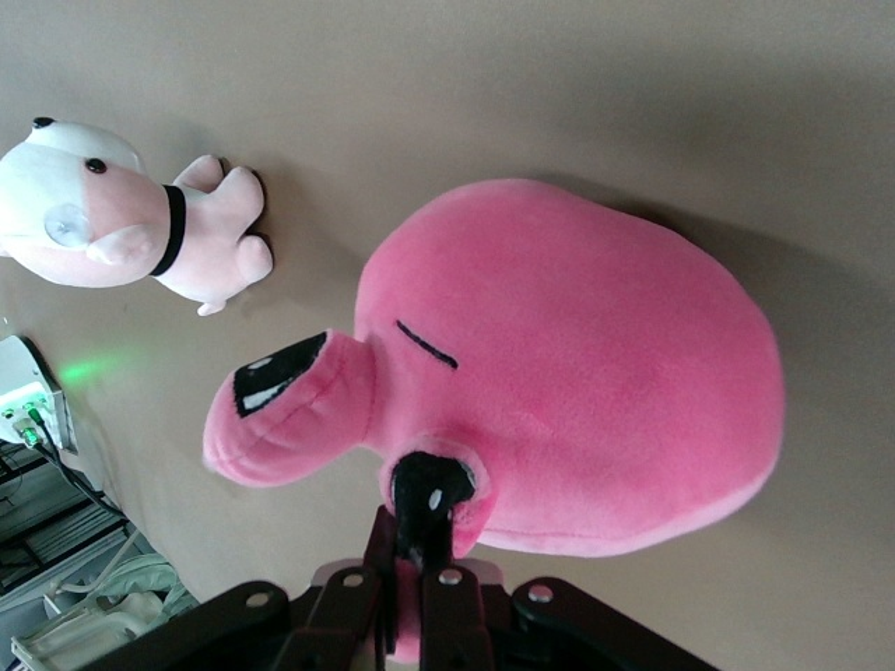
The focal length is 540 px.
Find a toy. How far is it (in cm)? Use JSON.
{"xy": [561, 378], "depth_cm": 17.3}
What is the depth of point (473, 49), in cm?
30.1
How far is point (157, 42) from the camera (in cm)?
46.5
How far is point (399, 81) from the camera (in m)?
0.337
